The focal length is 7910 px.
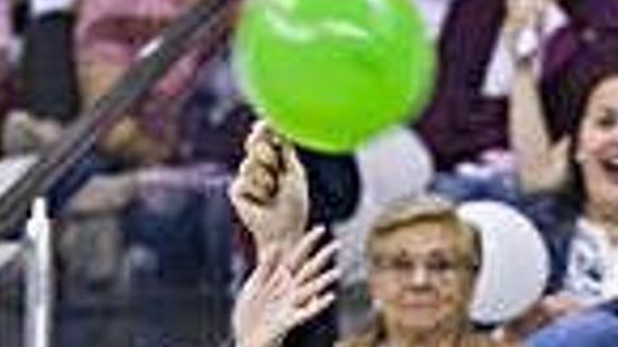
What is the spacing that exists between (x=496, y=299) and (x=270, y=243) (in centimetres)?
445

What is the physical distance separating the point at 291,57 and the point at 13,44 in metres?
7.75

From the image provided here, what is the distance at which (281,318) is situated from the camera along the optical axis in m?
13.9

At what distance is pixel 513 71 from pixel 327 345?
20.7ft

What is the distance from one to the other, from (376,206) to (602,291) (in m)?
0.97

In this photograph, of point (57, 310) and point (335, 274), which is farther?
point (57, 310)

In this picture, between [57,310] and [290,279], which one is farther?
[57,310]

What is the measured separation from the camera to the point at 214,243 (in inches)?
756

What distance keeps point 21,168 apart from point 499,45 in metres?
2.63

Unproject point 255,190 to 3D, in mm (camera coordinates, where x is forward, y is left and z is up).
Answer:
(14456, 97, -32)

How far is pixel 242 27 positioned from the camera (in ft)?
48.9

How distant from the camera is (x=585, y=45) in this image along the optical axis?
21.0 metres

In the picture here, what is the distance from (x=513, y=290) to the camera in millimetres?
18746

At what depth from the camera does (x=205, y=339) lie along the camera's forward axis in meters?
18.5

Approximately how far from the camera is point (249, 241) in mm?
18176

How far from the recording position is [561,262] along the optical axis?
772 inches

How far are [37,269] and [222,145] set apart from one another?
217cm

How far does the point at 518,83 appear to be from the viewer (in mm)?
20869

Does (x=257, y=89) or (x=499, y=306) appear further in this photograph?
(x=499, y=306)

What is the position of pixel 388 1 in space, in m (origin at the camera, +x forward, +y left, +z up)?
(14.38, -0.15, 0.31)

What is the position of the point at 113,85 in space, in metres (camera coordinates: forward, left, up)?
(18.62, 0.46, 0.21)
